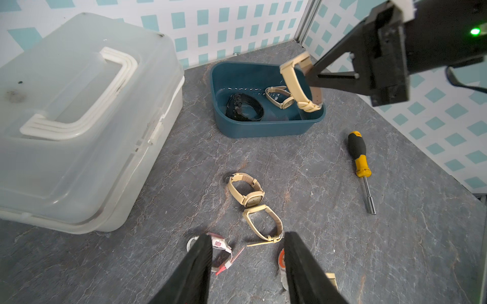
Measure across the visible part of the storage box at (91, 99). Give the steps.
Physical size ≈ 27.6 cm
Endpoints: (91, 14), (91, 230)
Apparent size = 230 - 14 = 216 px
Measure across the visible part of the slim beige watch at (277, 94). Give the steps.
Physical size ≈ 6.1 cm
Endpoints: (272, 86), (286, 107)
Apparent size = √((286 - 272)² + (107 - 86)²) = 25 px
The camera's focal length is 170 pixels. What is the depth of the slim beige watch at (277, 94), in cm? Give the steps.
Depth = focal length · physical size / apparent size = 170 · 6.1 / 25 = 41.5 cm
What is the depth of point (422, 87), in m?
0.48
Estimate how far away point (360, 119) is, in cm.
48.9
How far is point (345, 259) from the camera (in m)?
0.29
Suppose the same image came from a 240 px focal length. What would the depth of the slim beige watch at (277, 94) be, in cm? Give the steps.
Depth = focal length · physical size / apparent size = 240 · 6.1 / 25 = 58.6 cm
